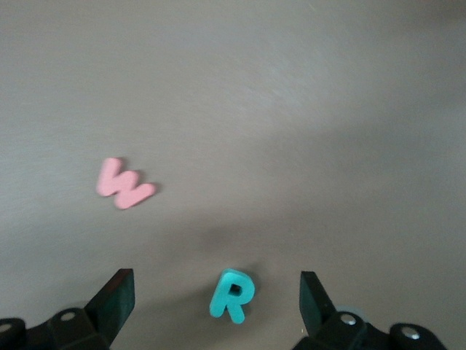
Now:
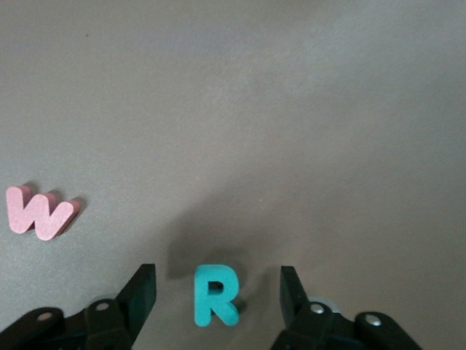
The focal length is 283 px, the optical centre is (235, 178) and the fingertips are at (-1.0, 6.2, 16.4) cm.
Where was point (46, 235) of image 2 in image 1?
[123, 204]
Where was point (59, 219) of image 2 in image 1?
[137, 195]
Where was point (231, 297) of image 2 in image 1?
[245, 301]
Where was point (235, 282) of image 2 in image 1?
[252, 290]
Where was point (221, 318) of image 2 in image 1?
[232, 316]
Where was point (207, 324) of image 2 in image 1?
[219, 316]
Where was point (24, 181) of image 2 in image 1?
[119, 155]
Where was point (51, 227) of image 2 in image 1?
[129, 199]
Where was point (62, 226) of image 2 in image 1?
[137, 201]
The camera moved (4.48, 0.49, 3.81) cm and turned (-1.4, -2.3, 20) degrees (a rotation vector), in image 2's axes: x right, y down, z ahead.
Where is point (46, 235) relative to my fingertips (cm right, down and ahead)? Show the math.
In image 1: (123, 204)
Lens distortion: small
Corrected for the turn = (123, 204) rotated by (1.4, 2.3, -20) degrees = (150, 231)
Disparity in x = 150 - 46 = 104 px
Pixels from centre = 150 - 235 = -85 px
Depth = (focal length · move right - pixels from centre · move ahead) / disparity = (283 · 4.48 - (-85) · 3.81) / 104 = (1267.84 - (-323.85)) / 104 = 1591.69 / 104 = 15.3 cm
Right of the camera = (x - centre x) · depth / focal length = (46 - 235) · 15.3 / 283 = -10.2 cm
Down from the camera = (y - centre y) · depth / focal length = (235 - 178) · 15.3 / 283 = 3.1 cm
Offset = (right, down, depth) - fingertips = (-10.2, 3.1, 15.3) - (-1.0, 6.2, 16.4) = (-9.2, -3.1, -1.1) cm
Between the fingers? no
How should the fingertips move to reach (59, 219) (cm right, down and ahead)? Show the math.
In image 1: (137, 195)
Lens distortion: small
Corrected for the turn = (137, 195) rotated by (1.4, 2.3, -20) degrees = (160, 218)
Disparity in x = 160 - 59 = 101 px
Pixels from centre = 160 - 235 = -75 px
Depth = (focal length · move right - pixels from centre · move ahead) / disparity = (283 · 4.48 - (-75) · 3.81) / 101 = (1267.84 - (-285.75)) / 101 = 1553.59 / 101 = 15.4 cm
Right of the camera = (x - centre x) · depth / focal length = (59 - 235) · 15.4 / 283 = -9.6 cm
Down from the camera = (y - centre y) · depth / focal length = (219 - 178) · 15.4 / 283 = 2.2 cm
Offset = (right, down, depth) - fingertips = (-9.6, 2.2, 15.4) - (-1.0, 6.2, 16.4) = (-8.6, -4.0, -1.0) cm
Between the fingers? no
